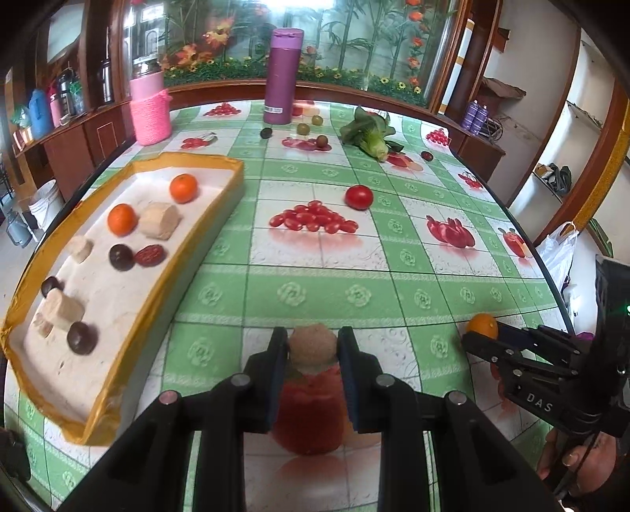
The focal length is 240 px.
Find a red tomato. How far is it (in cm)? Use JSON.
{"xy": [359, 197], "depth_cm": 26.7}
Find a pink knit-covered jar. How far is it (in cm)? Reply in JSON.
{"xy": [151, 106], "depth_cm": 28.5}
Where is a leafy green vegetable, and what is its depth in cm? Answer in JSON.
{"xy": [368, 132], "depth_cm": 37.7}
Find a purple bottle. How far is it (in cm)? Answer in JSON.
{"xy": [282, 77], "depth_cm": 35.8}
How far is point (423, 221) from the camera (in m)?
0.298
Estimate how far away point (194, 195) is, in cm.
24.7
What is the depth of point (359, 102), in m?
1.018
